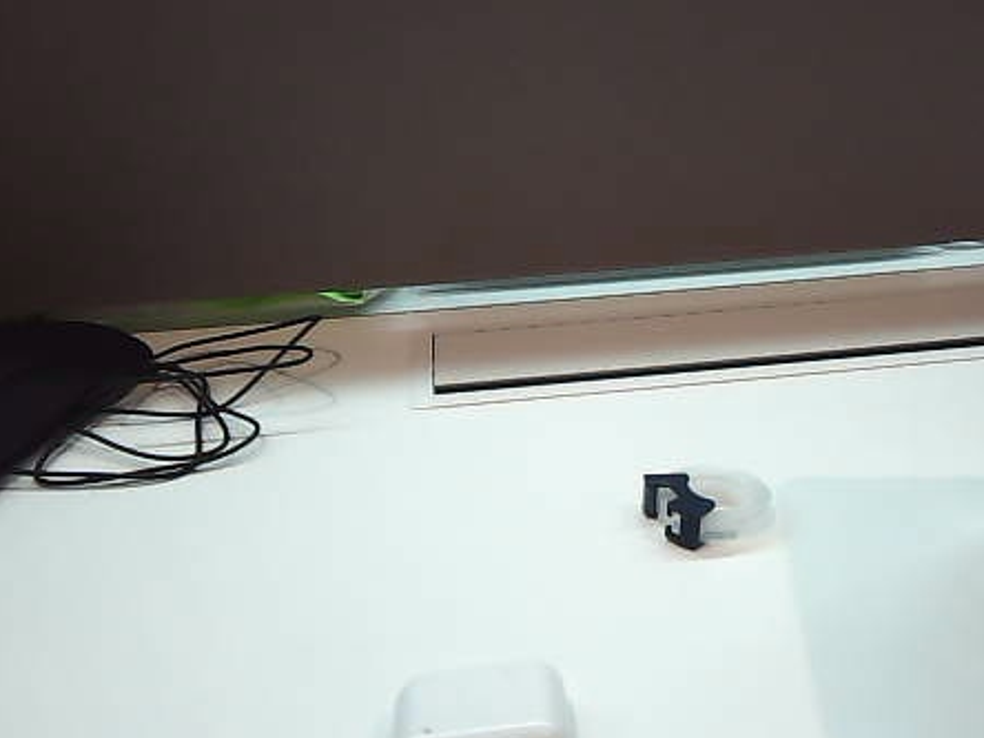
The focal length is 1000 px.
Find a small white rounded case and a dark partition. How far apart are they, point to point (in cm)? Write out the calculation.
Small white rounded case: pixel (488, 728), depth ≈ 30.8 cm
Dark partition: pixel (519, 74), depth ≈ 61.6 cm
Gap across the image ≈ 30.2 cm
Depth gap = 61.6 − 30.8 = 30.8 cm
Straight-line distance = √(gap across the image² + depth gap²) = √(30.2² + 30.8²) = 43.1 cm
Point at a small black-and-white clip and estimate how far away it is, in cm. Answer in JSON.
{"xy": [705, 510], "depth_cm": 42.6}
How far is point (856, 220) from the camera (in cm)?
69.3
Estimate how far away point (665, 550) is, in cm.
42.8
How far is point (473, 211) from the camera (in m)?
0.65
